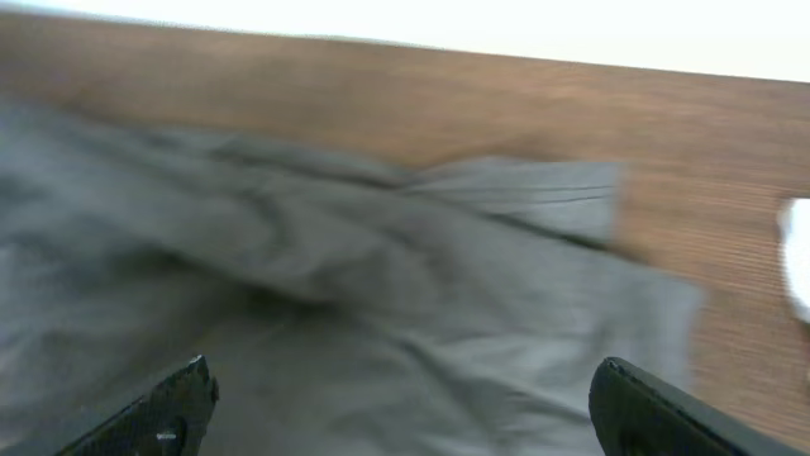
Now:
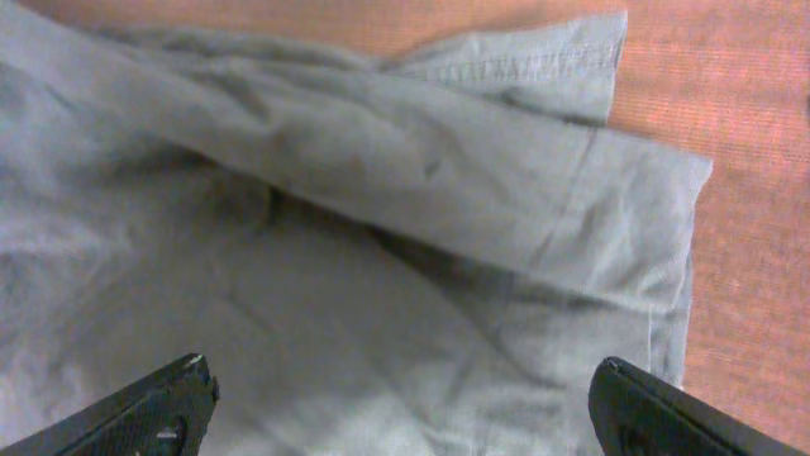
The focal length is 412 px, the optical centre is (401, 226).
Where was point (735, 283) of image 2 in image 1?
[728, 398]
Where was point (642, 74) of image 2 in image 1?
[636, 197]
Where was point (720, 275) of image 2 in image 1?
[715, 390]
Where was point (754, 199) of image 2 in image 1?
[741, 318]
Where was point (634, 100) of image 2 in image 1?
[630, 220]
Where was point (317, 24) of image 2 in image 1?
[350, 134]
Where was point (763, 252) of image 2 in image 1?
[752, 369]
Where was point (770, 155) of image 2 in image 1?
[752, 277]
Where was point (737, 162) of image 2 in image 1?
[723, 283]
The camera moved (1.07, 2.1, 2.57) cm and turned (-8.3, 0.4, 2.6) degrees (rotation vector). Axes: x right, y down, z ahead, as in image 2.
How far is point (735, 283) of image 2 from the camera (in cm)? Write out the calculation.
Same point in image 1: (728, 398)
Lens distortion: small
Corrected for the turn = (728, 398) rotated by (8.3, -0.4, -2.6) degrees = (715, 317)
Parallax in y = 317 - 283 = 34 px
Pixels from centre = 317 - 226 = 91 px
Depth = (focal length * move down - pixels from centre * move ahead) / parallax = (412 * 2.1 - 91 * 2.57) / 34 = (865.2 - 233.87) / 34 = 631.33 / 34 = 18.6 cm
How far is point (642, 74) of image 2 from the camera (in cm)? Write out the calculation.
Same point in image 1: (636, 197)
Lens distortion: small
Corrected for the turn = (636, 197) rotated by (8.3, -0.4, -2.6) degrees = (635, 125)
Parallax in y = 125 - 74 = 51 px
Pixels from centre = 125 - 226 = -101 px
Depth = (focal length * move down - pixels from centre * move ahead) / parallax = (412 * 2.1 - (-101) * 2.57) / 51 = (865.2 - (-259.57)) / 51 = 1124.77 / 51 = 22.1 cm
